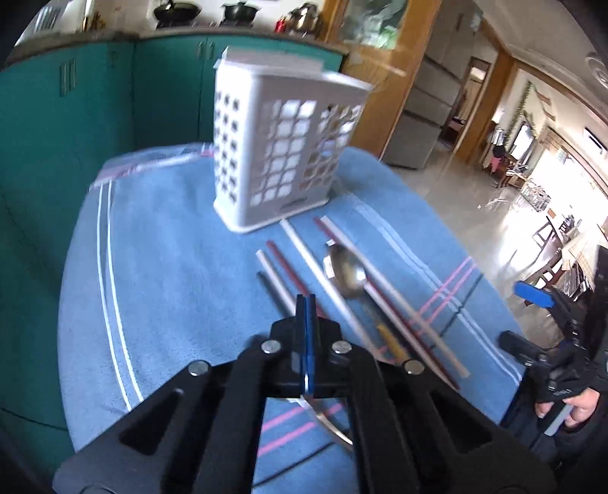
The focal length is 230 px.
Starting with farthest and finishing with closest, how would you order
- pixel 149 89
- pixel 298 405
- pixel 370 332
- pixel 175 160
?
pixel 149 89
pixel 175 160
pixel 370 332
pixel 298 405

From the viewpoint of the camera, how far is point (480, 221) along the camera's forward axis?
168.0 cm

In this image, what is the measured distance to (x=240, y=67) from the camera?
0.112 m

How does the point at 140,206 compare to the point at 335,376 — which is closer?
the point at 335,376

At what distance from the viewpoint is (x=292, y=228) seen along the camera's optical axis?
0.242m

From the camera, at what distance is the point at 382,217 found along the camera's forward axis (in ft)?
0.971

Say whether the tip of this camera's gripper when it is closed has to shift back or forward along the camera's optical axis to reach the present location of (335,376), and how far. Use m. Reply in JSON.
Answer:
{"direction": "back", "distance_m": 0.062}

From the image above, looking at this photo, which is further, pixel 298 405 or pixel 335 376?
pixel 298 405

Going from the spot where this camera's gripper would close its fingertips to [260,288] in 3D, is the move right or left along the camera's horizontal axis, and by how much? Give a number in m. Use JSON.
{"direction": "left", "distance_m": 0.035}

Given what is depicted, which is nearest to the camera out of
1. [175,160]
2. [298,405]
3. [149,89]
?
[298,405]

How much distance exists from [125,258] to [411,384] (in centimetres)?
22.4

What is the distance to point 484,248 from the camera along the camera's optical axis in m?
1.374

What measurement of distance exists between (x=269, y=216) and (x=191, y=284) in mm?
102

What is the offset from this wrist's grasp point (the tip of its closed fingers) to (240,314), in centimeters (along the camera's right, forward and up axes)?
(-4.8, 3.6, -2.0)

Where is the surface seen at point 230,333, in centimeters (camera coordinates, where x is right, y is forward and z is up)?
(-5.3, 15.3, -6.6)

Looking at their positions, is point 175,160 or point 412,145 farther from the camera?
point 412,145

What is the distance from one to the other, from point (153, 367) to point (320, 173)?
22.1 centimetres

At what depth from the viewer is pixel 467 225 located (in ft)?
4.997

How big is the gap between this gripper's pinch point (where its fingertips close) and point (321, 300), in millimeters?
64

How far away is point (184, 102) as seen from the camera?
1018 millimetres

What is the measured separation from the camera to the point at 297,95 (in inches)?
5.84

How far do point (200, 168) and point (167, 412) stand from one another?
290 millimetres

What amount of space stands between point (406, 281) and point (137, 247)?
27.0 centimetres

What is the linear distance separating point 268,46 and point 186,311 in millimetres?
1381

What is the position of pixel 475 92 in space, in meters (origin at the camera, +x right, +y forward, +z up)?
(3.421, 2.989, 2.981)

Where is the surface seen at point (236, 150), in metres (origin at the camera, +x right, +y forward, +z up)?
(-0.050, 0.158, 0.067)

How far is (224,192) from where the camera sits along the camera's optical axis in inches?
7.65
